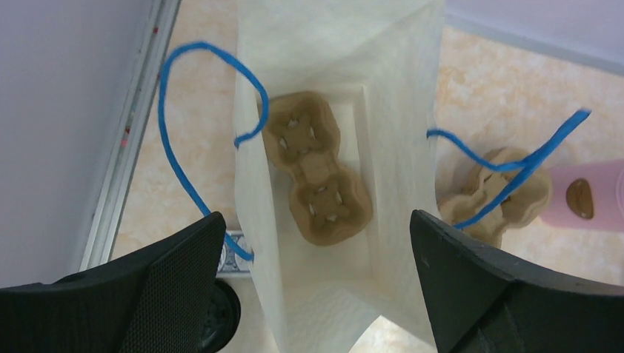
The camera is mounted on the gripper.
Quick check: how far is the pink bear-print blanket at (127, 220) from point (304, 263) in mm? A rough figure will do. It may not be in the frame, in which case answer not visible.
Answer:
not visible
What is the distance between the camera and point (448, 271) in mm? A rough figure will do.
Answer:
Approx. 105 mm
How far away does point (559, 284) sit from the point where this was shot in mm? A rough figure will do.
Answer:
Approx. 65 mm
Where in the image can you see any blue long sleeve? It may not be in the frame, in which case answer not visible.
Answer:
not visible
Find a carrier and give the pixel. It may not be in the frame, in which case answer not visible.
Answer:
(316, 177)
